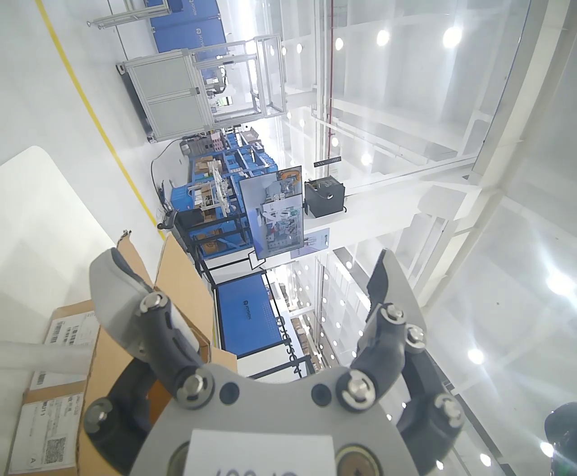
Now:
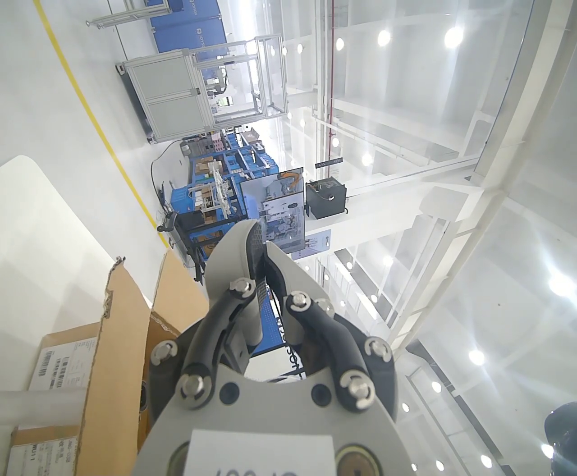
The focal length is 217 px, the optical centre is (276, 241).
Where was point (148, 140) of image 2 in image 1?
[149, 139]
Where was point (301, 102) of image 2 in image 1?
[300, 101]
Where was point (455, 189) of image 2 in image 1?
[454, 187]
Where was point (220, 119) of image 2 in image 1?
[220, 118]
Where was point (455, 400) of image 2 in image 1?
[455, 399]
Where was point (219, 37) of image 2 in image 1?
[219, 37]
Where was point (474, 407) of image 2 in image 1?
[473, 406]
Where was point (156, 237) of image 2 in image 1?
[156, 234]
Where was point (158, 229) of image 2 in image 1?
[159, 226]
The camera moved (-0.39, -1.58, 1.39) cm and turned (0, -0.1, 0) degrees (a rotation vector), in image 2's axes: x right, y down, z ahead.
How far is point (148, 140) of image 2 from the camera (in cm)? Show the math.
Match in image 1: (149, 139)
Lens distortion: small
With the camera's turn undone = (149, 139) rotated by (0, 0.1, 0) degrees = (150, 139)
Disparity in x = 150 - 148 = 2 px, too small to triangulate
Depth by eye ≈ 267.0 cm
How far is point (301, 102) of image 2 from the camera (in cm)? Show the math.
Match in image 1: (300, 101)
Lens distortion: small
With the camera's turn undone = (300, 101) rotated by (0, 0.1, 0) degrees = (300, 101)
Disparity in x = 300 - 301 = -1 px, too small to triangulate
Depth by eye ≈ 572.1 cm
